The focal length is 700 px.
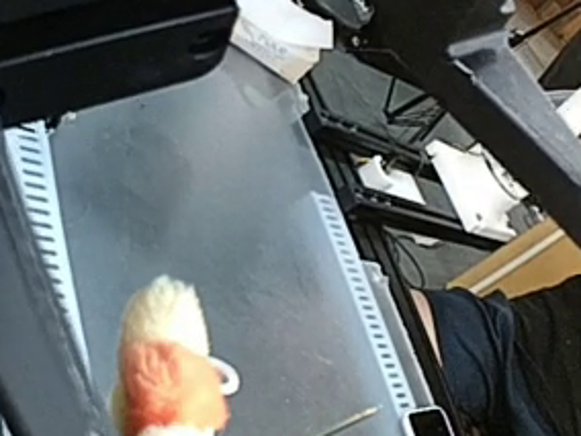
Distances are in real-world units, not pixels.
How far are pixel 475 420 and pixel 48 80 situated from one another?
3.117ft

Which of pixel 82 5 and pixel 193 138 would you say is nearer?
pixel 82 5

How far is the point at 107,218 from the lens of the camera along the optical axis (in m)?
0.516

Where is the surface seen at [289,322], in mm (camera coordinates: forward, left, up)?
(614, 0, -91)

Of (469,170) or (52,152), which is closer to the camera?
(52,152)

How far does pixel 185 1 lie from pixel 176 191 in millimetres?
492

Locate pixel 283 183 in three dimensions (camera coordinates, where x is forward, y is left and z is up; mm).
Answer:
(734, 8, 36)

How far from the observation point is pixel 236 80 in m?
0.787

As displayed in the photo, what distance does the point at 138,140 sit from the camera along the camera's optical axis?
596 mm

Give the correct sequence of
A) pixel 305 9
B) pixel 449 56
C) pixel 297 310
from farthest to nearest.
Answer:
pixel 305 9 > pixel 297 310 > pixel 449 56

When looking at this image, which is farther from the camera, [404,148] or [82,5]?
[404,148]

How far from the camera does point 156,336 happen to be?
83 mm

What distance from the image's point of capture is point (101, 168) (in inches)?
21.22

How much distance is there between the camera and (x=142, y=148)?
1.944ft

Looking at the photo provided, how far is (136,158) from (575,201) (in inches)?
19.79

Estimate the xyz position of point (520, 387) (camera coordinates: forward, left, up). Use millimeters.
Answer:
(930, -324, -236)

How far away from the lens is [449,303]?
0.945m

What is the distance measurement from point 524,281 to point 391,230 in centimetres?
32.6

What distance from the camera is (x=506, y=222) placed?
104.6 cm

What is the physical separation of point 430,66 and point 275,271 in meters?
0.511

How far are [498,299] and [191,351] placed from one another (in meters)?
0.988

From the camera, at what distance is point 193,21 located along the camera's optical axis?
0.371 ft

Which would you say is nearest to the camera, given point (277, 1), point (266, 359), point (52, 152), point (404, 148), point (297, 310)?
point (52, 152)
